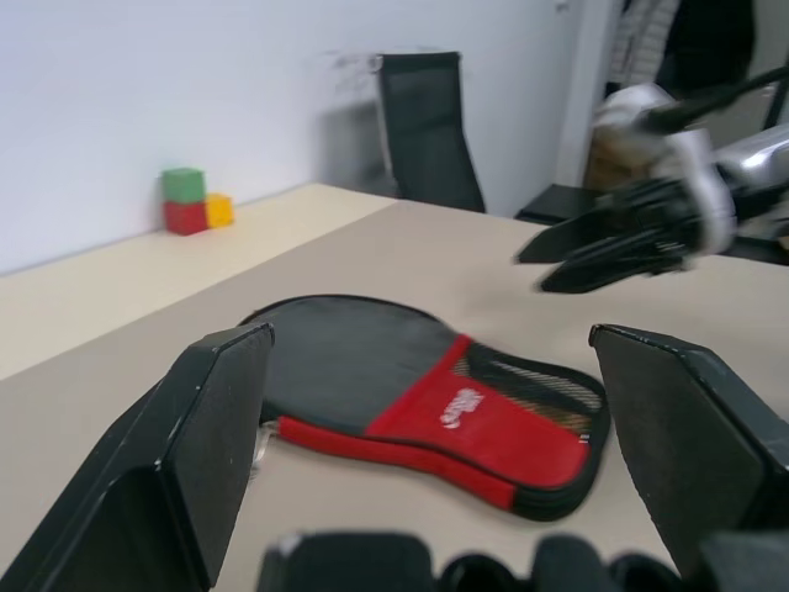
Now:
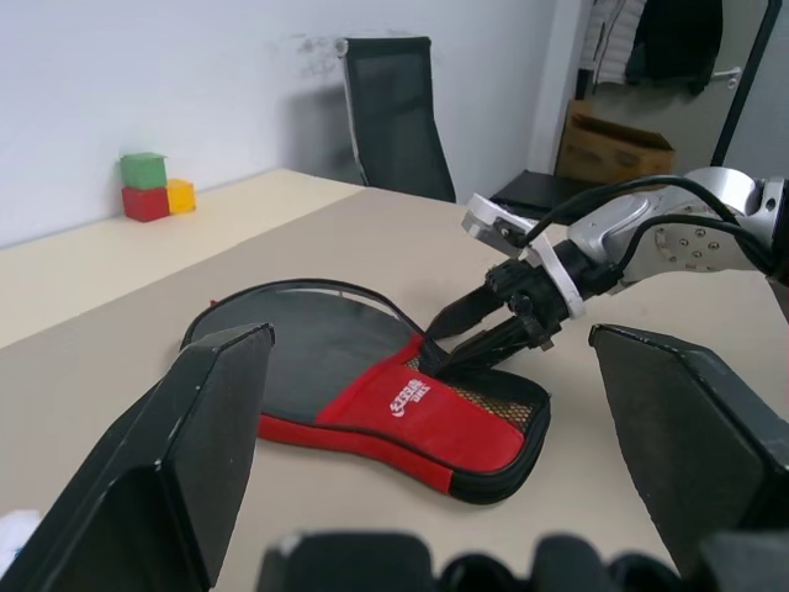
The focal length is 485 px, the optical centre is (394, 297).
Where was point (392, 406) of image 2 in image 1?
[443, 417]
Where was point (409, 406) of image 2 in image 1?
[462, 417]
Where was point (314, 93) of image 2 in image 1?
[347, 108]
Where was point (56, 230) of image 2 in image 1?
[99, 244]
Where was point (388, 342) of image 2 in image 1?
[434, 352]
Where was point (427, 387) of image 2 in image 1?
[480, 396]
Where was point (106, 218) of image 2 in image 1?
[147, 233]
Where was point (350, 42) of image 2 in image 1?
[384, 57]
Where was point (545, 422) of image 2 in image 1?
[605, 432]
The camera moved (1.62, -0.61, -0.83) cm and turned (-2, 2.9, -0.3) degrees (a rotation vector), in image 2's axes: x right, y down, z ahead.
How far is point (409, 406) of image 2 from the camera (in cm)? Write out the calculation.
Match in image 1: (462, 417)
Lens distortion: small
Without the rotation = (462, 417) rotated by (2, -2.9, 0.3) degrees = (436, 399)
Parallax in x = 436 - 409 = 27 px
Pixels from centre = 436 - 394 = 42 px
Depth = (focal length * move right - pixels from centre * move ahead) / parallax = (485 * 1.62 - 42 * (-0.83)) / 27 = (785.7 - (-34.86)) / 27 = 820.56 / 27 = 30.4 cm
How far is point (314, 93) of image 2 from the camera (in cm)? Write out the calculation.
Match in image 1: (347, 108)
Lens distortion: small
Without the rotation = (347, 108) rotated by (2, -2.9, 0.3) degrees = (322, 87)
Parallax in x = 322 - 314 = 8 px, too small to triangulate
Estimated depth ≈ 88.6 cm
